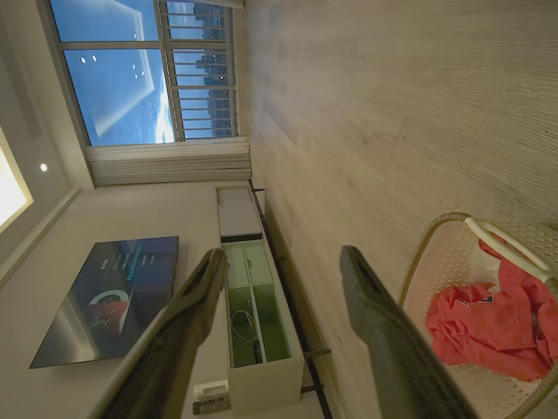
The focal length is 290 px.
lens-to-point [455, 238] distance: 0.46 m
front-most of point [407, 48], point [316, 348]: point [407, 48]
point [324, 319] observed depth: 1.51 m
depth of point [218, 175]: 4.11 m
camera-to-point [82, 71] distance: 3.89 m
